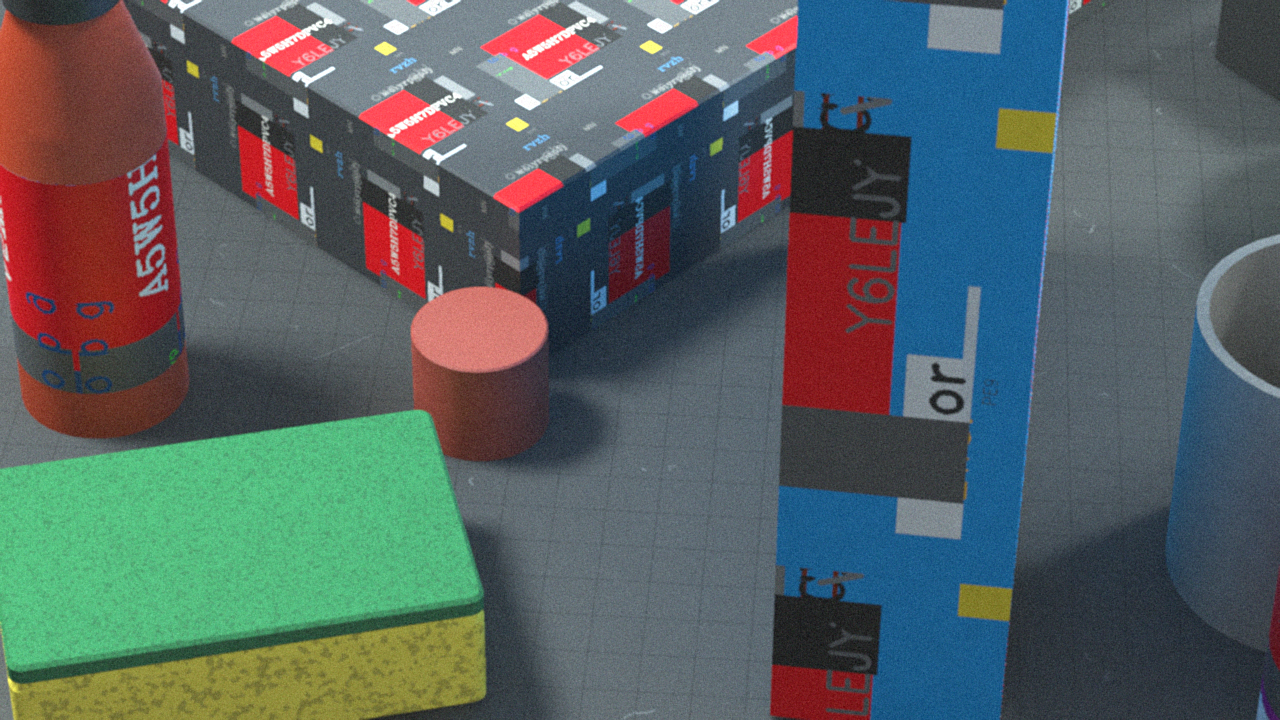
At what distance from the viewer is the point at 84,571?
867 millimetres

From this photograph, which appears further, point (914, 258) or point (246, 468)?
point (246, 468)

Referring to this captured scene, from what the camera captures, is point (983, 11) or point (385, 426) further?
point (385, 426)

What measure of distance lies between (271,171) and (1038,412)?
0.731ft

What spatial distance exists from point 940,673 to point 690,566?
0.085 metres

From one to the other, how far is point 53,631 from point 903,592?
0.196 m

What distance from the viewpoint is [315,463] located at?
898 mm

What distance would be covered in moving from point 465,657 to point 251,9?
0.757 ft

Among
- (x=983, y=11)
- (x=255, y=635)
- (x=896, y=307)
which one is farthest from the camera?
(x=255, y=635)

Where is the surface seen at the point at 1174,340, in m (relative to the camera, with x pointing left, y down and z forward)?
(-0.144, -0.005, 0.993)

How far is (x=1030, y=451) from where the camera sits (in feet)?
3.139

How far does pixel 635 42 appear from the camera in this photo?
3.296ft

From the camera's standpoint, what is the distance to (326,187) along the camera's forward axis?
100.4 cm

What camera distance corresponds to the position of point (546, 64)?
0.996 m

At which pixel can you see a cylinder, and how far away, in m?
[482,372], 0.933 m

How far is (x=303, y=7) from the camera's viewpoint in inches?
40.04

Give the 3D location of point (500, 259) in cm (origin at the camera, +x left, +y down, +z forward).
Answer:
(3.6, -2.6, 96.1)

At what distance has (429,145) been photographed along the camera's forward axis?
0.966 metres
